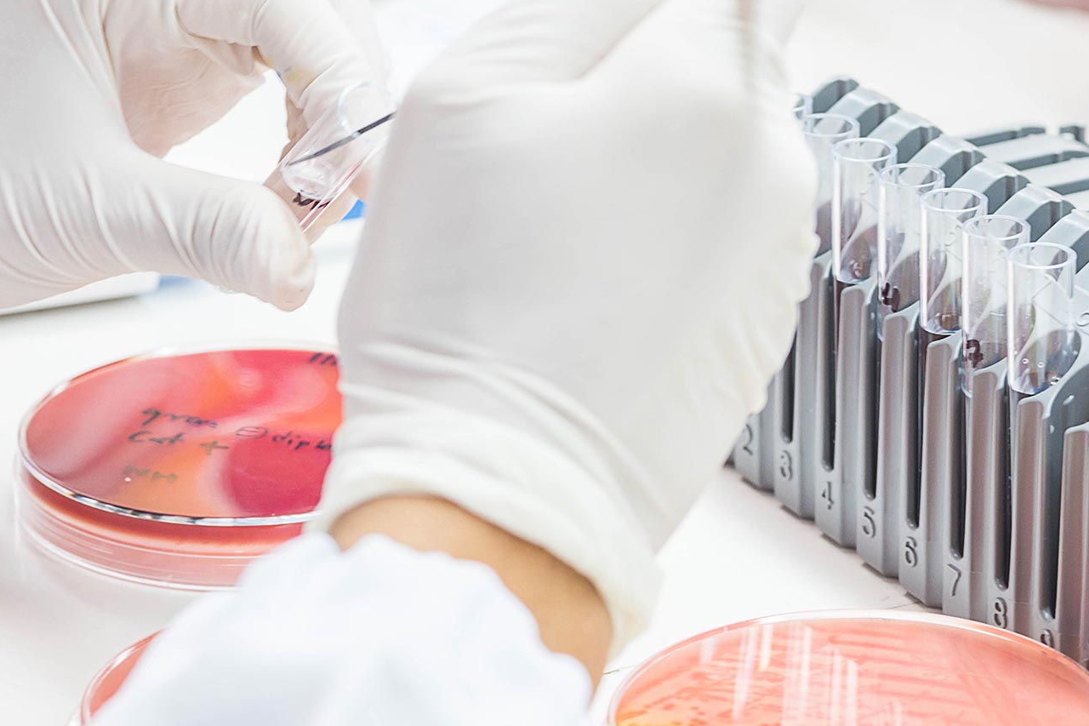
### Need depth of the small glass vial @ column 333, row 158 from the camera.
Maybe 629 millimetres.

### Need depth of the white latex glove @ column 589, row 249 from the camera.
Maybe 540 millimetres.

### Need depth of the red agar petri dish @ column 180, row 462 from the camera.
Maybe 670 millimetres.

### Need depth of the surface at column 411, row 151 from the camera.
Maybe 552 millimetres.

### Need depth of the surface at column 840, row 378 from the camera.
Maybe 649 millimetres.

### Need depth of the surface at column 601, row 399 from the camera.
Maybe 538 millimetres.

